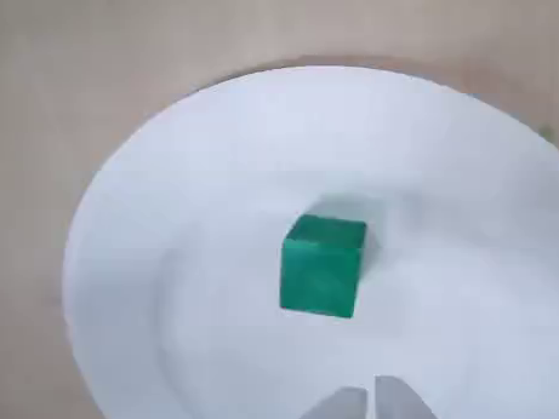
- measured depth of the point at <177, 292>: 17.0 centimetres
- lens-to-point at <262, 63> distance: 13.9 centimetres
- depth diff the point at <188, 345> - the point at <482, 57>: 5.2 centimetres
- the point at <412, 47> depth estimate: 12.9 centimetres
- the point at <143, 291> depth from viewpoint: 17.0 centimetres
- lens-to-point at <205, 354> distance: 17.9 centimetres
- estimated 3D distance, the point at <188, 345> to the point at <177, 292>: 2.6 centimetres
